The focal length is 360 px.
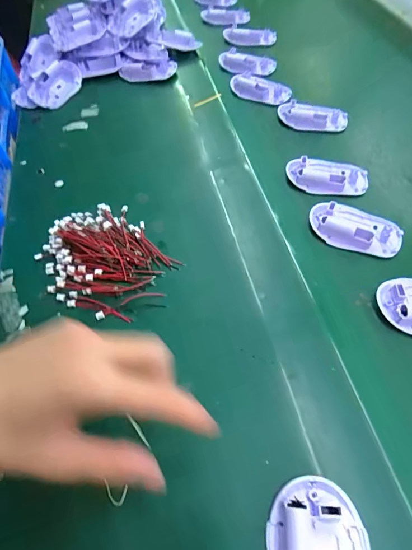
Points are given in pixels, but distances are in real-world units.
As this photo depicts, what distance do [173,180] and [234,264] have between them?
15.3 cm

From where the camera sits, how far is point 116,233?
15.20 inches

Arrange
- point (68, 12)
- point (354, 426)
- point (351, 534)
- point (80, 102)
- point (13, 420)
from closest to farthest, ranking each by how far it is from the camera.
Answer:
point (13, 420)
point (351, 534)
point (354, 426)
point (80, 102)
point (68, 12)

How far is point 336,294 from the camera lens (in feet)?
1.150

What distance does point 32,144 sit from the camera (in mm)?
510

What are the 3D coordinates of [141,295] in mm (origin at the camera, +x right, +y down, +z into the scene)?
(-62, 20, 349)

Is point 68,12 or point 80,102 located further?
point 68,12

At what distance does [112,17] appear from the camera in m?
0.599

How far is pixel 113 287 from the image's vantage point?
1.170 ft

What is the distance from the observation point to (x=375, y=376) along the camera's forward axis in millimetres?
315

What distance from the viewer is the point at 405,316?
1.041ft

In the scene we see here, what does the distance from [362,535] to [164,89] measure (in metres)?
0.583

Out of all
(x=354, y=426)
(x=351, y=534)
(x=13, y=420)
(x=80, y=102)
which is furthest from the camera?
(x=80, y=102)

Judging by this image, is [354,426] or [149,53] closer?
[354,426]

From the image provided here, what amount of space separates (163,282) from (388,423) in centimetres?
23.6

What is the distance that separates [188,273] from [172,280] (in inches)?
0.73

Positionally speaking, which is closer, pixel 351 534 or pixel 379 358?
pixel 351 534

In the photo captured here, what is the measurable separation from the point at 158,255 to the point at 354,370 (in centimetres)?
21.7

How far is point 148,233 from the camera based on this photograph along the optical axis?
15.72 inches

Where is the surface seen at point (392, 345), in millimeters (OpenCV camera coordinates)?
(166, 63, 320)

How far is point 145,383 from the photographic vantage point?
0.203 meters

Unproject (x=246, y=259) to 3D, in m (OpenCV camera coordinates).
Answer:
(0.041, -0.016, 0.367)

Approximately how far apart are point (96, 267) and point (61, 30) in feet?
1.612
